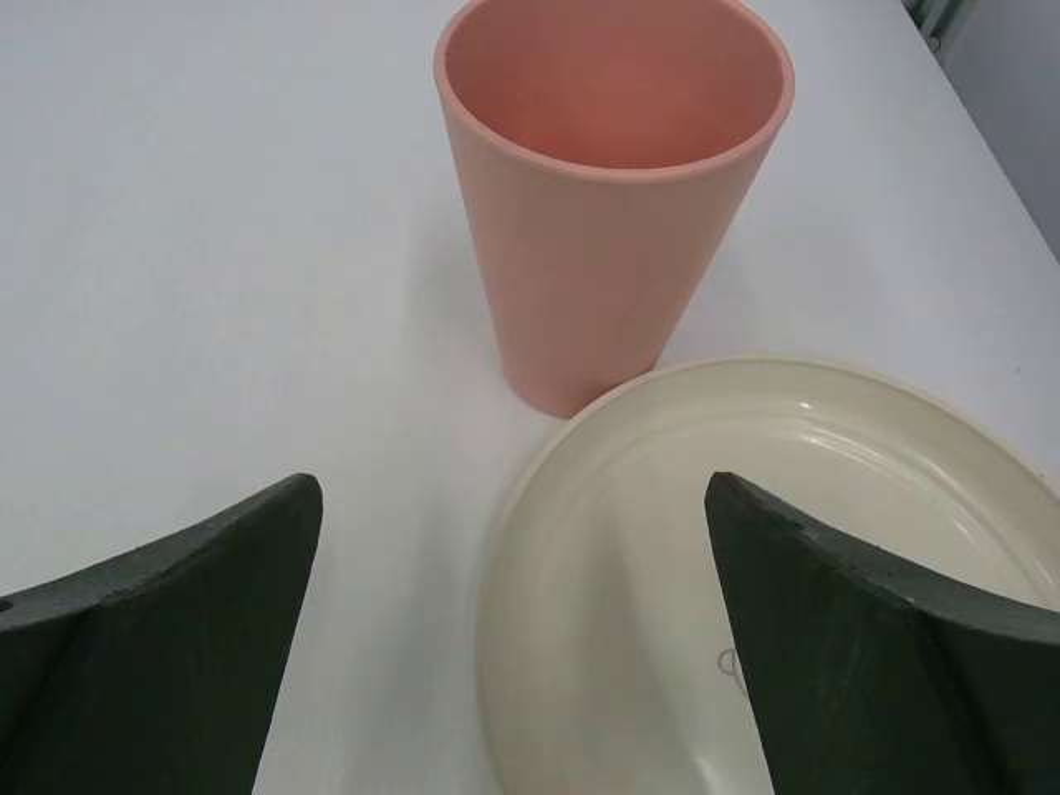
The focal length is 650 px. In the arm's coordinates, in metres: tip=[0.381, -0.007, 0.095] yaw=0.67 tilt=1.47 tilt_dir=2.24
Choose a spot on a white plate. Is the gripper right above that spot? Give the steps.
White plate: pixel (613, 696)
Where the gripper would land: (516, 599)
Offset right in the picture ≈ 0.030 m
Offset up in the picture ≈ -0.030 m
Picture right, in the arm's axes = (cos(yaw), sin(yaw)) = (cos(0.67), sin(0.67)) = (0.784, 0.621)
Picture up, in the arm's axes = (-sin(yaw), cos(yaw)) = (-0.621, 0.784)
Move = offset right * picture right + offset up * picture up = 0.030 * (0.784, 0.621) + (-0.030) * (-0.621, 0.784) = (0.042, -0.005) m
New position = tip + move = (0.381, -0.007) + (0.042, -0.005) = (0.423, -0.012) m
Length of the move = sqrt(0.042^2 + (-0.005)^2) = 0.042 m
Lined up (within 0.02 m)? 0.042 >= 0.02, so no
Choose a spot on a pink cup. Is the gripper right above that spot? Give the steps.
Pink cup: pixel (613, 125)
Where the gripper would land: (516, 599)
Offset right in the picture ≈ 0.031 m
Offset up in the picture ≈ 0.127 m
Picture right, in the arm's axes = (cos(yaw), sin(yaw)) = (cos(0.67), sin(0.67)) = (0.784, 0.621)
Picture up, in the arm's axes = (-sin(yaw), cos(yaw)) = (-0.621, 0.784)
Move = offset right * picture right + offset up * picture up = 0.031 * (0.784, 0.621) + 0.127 * (-0.621, 0.784) = (-0.055, 0.119) m
New position = tip + move = (0.381, -0.007) + (-0.055, 0.119) = (0.326, 0.112) m
Length of the move = sqrt((-0.055)^2 + 0.119^2) = 0.131 m
Lined up (within 0.02 m)? 0.131 >= 0.02, so no
